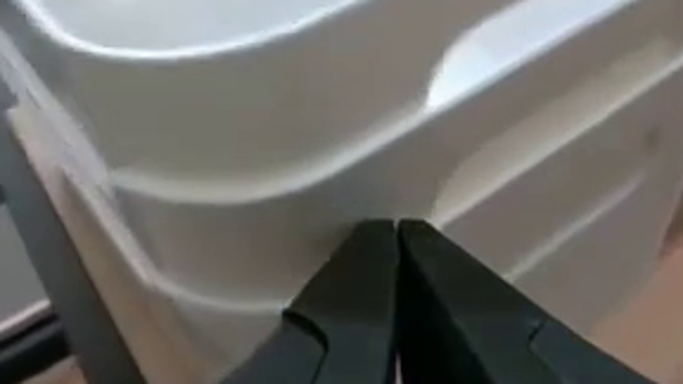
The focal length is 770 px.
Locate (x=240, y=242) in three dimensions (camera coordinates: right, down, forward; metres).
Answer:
(-0.014, 0.007, 0.105)

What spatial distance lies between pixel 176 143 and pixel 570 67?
67 millimetres

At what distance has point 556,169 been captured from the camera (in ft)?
0.451

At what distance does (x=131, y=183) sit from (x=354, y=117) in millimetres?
30

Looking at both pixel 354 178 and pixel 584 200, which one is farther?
pixel 584 200

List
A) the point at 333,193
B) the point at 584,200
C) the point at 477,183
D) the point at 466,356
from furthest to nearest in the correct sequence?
the point at 584,200 → the point at 477,183 → the point at 333,193 → the point at 466,356

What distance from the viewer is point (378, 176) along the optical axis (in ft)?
0.352

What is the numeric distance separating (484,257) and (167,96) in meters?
0.074

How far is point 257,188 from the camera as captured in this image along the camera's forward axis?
0.098 m

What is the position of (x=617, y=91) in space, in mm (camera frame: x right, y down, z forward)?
(50, -18, 138)

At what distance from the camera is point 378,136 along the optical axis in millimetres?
103

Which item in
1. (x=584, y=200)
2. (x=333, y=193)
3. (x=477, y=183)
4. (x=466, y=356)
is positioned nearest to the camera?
(x=466, y=356)

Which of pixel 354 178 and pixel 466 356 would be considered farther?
pixel 354 178

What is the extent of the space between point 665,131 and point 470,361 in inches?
4.27

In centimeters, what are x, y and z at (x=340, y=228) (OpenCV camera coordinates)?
(0.0, 0.5, 11.1)

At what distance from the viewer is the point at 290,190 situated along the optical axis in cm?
9.9

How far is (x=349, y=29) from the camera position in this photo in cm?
8.9

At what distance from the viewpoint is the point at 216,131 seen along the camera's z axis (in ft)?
0.299

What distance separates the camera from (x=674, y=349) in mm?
362

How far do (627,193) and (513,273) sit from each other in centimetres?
3.4

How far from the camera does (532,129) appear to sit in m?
0.128
